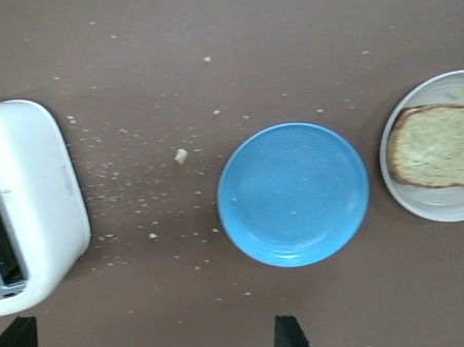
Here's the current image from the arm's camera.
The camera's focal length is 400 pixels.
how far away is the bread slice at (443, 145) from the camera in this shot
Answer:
Roughly 0.517 metres.
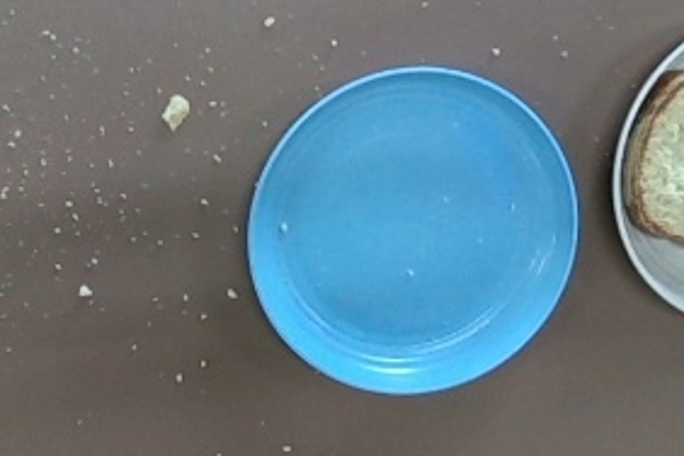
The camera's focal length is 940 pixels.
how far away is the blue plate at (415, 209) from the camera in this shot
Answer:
Roughly 0.570 metres.
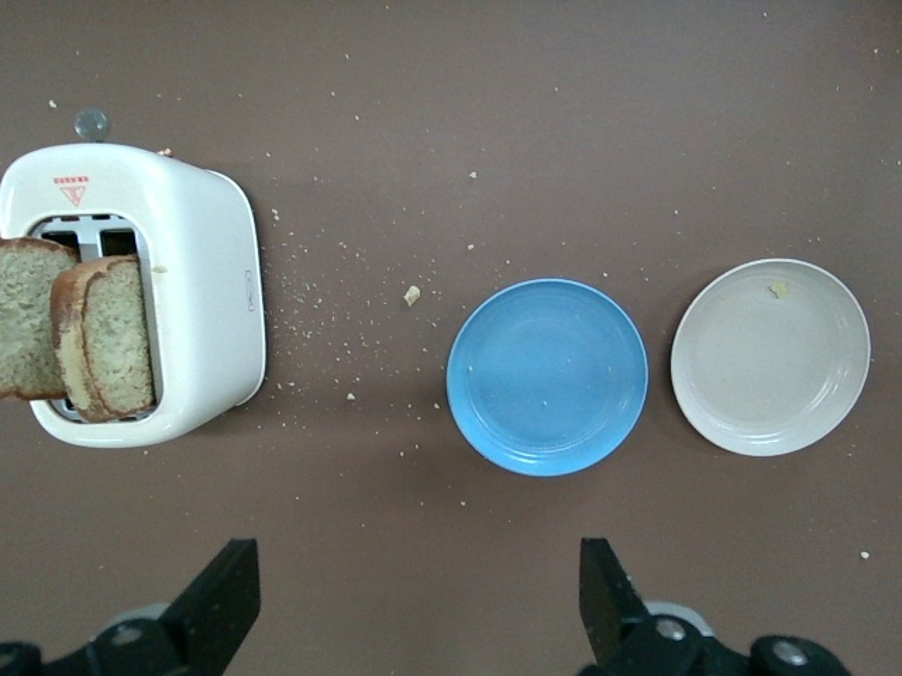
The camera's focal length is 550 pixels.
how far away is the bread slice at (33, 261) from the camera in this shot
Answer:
Roughly 0.358 metres.
